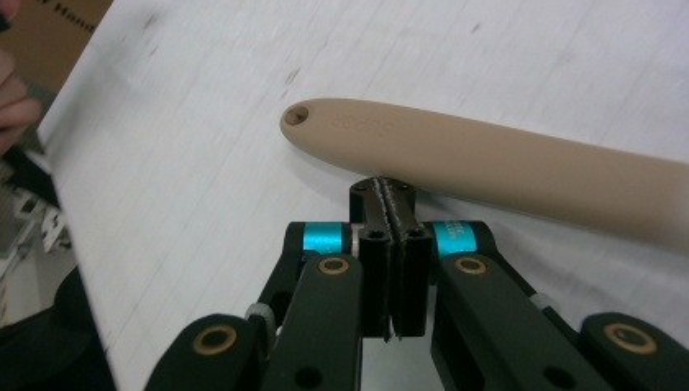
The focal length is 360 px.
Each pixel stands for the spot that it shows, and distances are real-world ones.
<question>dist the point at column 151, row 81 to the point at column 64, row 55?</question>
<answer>Approximately 1699 mm</answer>
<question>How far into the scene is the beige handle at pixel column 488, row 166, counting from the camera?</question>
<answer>Approximately 88 mm</answer>
